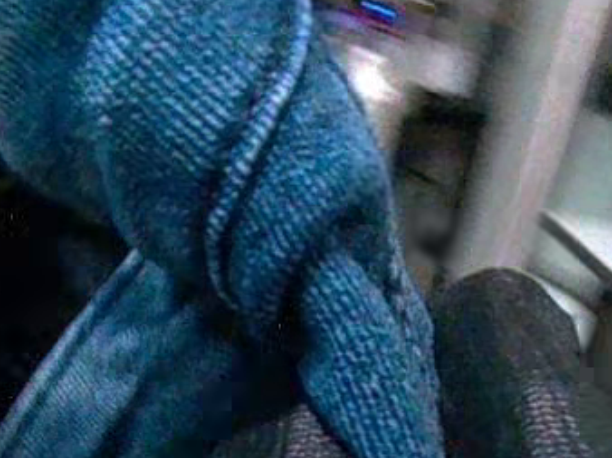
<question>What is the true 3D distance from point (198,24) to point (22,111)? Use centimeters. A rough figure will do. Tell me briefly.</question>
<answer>Roughly 2 centimetres.</answer>
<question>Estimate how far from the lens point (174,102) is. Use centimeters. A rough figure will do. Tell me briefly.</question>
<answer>Approximately 7 centimetres.</answer>
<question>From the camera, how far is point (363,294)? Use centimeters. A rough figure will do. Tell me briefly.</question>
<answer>Somewhere near 7 centimetres.</answer>
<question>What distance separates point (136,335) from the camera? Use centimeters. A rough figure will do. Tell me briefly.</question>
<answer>9 centimetres from the camera.</answer>
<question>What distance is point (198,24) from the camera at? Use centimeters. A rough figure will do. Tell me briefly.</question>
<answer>It's about 7 centimetres away.</answer>
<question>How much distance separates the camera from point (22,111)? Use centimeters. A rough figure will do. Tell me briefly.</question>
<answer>Approximately 7 centimetres.</answer>
